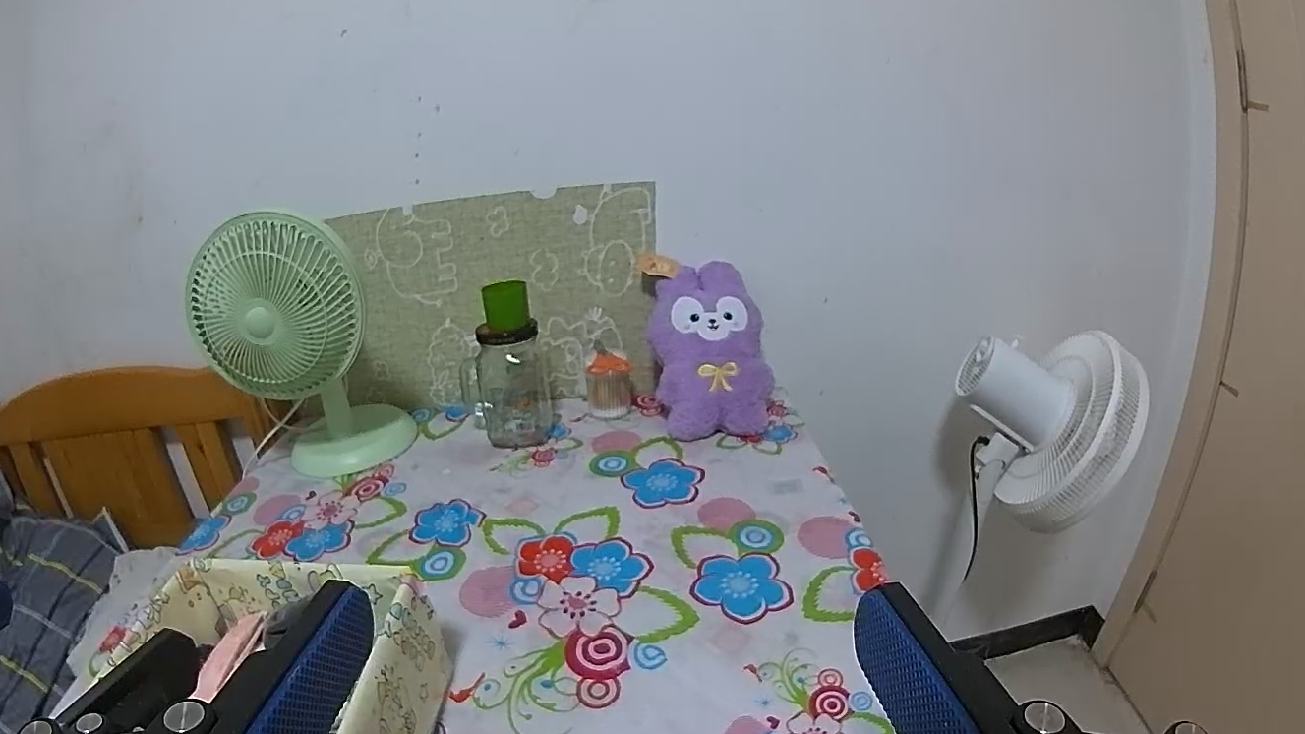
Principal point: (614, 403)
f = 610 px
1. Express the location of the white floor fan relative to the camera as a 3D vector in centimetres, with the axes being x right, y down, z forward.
(57.8, 0.8, 62.5)
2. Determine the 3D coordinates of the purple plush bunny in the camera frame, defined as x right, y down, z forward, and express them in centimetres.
(11.5, -7.1, 67.8)
